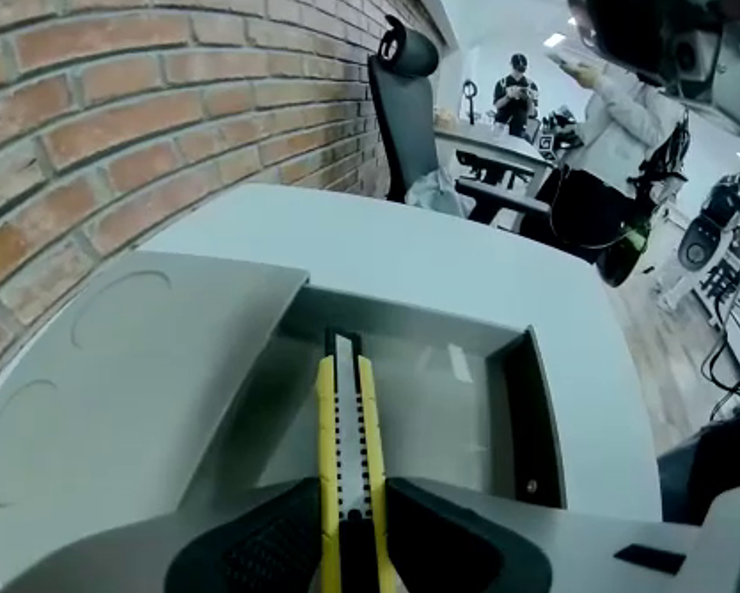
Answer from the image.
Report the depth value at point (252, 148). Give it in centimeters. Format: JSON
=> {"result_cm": 46}
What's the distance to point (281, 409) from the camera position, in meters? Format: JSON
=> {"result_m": 0.15}
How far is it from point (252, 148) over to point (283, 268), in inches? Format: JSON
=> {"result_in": 16}
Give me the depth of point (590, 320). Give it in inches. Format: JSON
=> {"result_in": 9}
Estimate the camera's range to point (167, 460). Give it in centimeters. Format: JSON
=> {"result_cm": 7}
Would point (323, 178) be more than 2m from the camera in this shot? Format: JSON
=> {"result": false}
